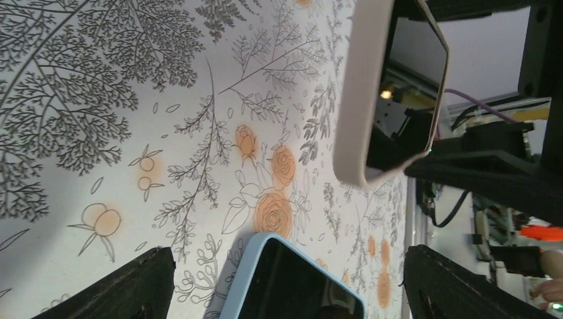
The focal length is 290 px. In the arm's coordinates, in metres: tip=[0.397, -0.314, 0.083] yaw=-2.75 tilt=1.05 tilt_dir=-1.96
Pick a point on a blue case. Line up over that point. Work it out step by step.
Blue case: at (257, 242)
Where the gripper would land: (177, 252)
Offset right in the picture ≈ 0.046 m
Offset up in the picture ≈ 0.002 m
Picture right, in the arm's axes = (cos(yaw), sin(yaw)) = (cos(-2.75), sin(-2.75)) = (-0.924, -0.382)
Picture up, in the arm's axes = (-sin(yaw), cos(yaw)) = (0.382, -0.924)
Move = offset right · picture right + offset up · picture up = 0.046 · (-0.924, -0.382) + 0.002 · (0.382, -0.924) = (-0.042, -0.019) m
Target = tip + move = (0.397, -0.314) + (-0.042, -0.019) = (0.355, -0.333) m
Distance to move = √((-0.042)² + (-0.019)²) = 0.046 m
Lined up already (within 0.02 m)? 0.046 ≥ 0.02, so no
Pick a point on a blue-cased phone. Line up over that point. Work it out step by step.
Blue-cased phone: at (284, 288)
Where the gripper would land: (177, 252)
Offset right in the picture ≈ 0.070 m
Offset up in the picture ≈ -0.025 m
Picture right, in the arm's axes = (cos(yaw), sin(yaw)) = (cos(-2.75), sin(-2.75)) = (-0.924, -0.382)
Picture up, in the arm's axes = (-sin(yaw), cos(yaw)) = (0.382, -0.924)
Move = offset right · picture right + offset up · picture up = 0.070 · (-0.924, -0.382) + (-0.025) · (0.382, -0.924) = (-0.074, -0.004) m
Target = tip + move = (0.397, -0.314) + (-0.074, -0.004) = (0.323, -0.318) m
Distance to move = √((-0.074)² + (-0.004)²) = 0.074 m
Lined up already (within 0.02 m)? 0.074 ≥ 0.02, so no
